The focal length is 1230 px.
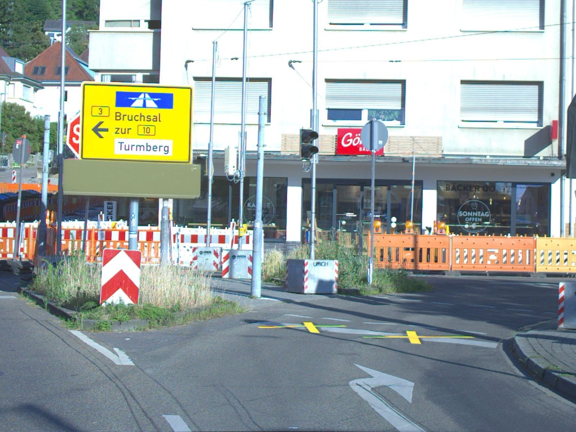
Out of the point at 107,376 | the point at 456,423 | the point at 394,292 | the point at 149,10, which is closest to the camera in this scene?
the point at 456,423

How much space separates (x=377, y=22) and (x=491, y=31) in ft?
11.6

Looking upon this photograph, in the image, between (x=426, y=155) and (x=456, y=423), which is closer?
(x=456, y=423)

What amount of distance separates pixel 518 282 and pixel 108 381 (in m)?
18.6

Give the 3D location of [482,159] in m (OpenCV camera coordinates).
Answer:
(6.00, -1.74, 38.10)

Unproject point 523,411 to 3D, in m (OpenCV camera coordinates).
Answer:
(1.97, 1.62, 10.36)

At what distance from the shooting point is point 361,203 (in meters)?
43.3

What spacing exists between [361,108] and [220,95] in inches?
177

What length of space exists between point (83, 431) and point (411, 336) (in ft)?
25.6

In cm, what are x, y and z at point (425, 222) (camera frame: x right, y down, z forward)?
(427, 20, 3850)

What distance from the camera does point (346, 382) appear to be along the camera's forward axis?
11.6 m

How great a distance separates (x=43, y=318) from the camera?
18021 millimetres

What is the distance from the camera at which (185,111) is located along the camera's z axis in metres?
18.7

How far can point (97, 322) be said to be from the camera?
1592 cm

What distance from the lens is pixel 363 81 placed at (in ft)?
127

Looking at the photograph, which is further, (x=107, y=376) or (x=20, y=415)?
(x=107, y=376)

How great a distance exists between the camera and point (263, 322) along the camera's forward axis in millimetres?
17459

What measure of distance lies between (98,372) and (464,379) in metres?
3.55

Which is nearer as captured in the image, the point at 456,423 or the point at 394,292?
the point at 456,423

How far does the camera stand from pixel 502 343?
15.7 metres

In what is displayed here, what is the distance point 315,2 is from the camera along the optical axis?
127 ft

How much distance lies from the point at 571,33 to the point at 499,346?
24576 mm

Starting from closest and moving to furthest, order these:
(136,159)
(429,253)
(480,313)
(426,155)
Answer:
(136,159)
(480,313)
(429,253)
(426,155)
